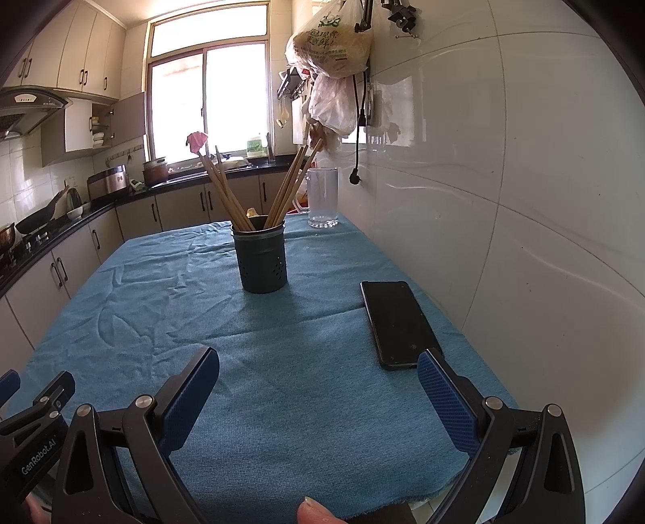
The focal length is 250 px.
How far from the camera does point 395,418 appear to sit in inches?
7.47

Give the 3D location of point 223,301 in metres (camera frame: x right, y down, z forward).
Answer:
(-0.142, 0.034, 0.354)

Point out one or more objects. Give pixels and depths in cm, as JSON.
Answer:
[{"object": "holder", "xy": [263, 259], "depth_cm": 34.6}]

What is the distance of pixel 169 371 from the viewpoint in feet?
0.76

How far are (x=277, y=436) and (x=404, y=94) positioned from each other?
0.68 metres

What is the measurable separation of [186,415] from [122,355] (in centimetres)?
27.9

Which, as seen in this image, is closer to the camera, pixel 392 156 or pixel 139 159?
pixel 392 156

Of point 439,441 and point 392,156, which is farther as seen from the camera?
point 392,156

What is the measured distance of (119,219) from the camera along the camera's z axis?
1315 millimetres

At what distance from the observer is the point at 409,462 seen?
14.9cm

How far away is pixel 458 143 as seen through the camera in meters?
0.35

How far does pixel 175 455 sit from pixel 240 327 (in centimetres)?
18.3

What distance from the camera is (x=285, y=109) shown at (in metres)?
1.62

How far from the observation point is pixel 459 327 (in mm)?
441

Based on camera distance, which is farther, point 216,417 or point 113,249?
point 113,249

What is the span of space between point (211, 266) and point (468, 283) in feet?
1.62

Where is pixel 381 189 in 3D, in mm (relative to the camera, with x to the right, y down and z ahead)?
(187, -266, 682)

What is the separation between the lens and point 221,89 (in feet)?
5.08
